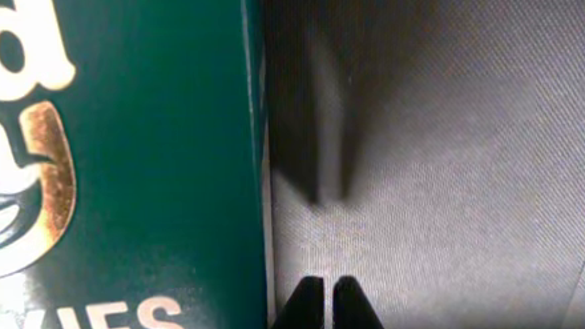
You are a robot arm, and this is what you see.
### Can you estimate how far the dark teal-green rectangular container located at (150,107) is from the spot at (329,157)?
52 mm

### Distance of the teal packet located at (72,133) from camera < 40 mm? True or false?
False.

### Work out whether the dark teal-green rectangular container located at (150,107) or the spot at (533,288) is the more distant one.
The spot at (533,288) is deeper.

### Looking at this photo, what's the depth of the spot at (515,100)?
Estimated at 95 mm.

